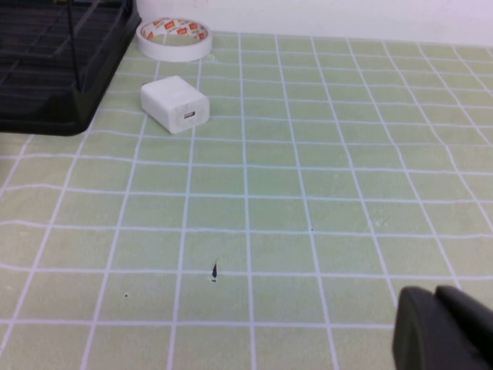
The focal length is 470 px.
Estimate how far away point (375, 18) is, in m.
0.65
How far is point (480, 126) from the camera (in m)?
0.50
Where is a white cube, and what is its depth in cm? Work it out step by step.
Position in the image: (170, 99)
Edges: (150, 82), (200, 124)
Size in the image = √((200 - 150)² + (124 - 82)²) = 65 px
Actual size ≈ 6.4 cm
Distance = focal length × actual size / size in the image = 470 × 6.4 / 65 = 46.3 cm
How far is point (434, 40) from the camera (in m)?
0.67
